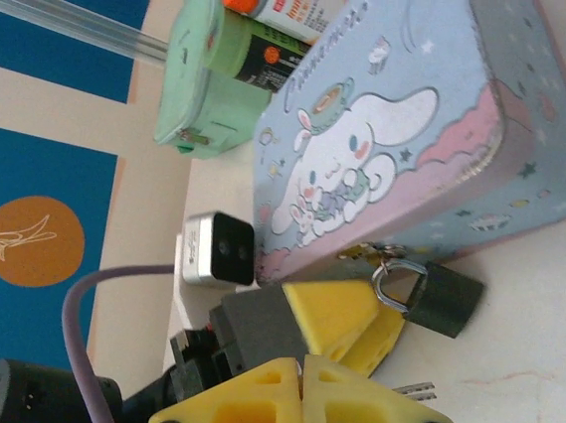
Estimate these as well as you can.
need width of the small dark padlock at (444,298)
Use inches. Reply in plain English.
The small dark padlock at (444,298) measures 1.3 in across.
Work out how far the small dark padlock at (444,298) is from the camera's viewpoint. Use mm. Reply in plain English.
The range from the camera to the small dark padlock at (444,298) is 187 mm.
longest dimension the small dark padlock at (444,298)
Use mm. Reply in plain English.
Measured along its longest side, the small dark padlock at (444,298) is about 50 mm.
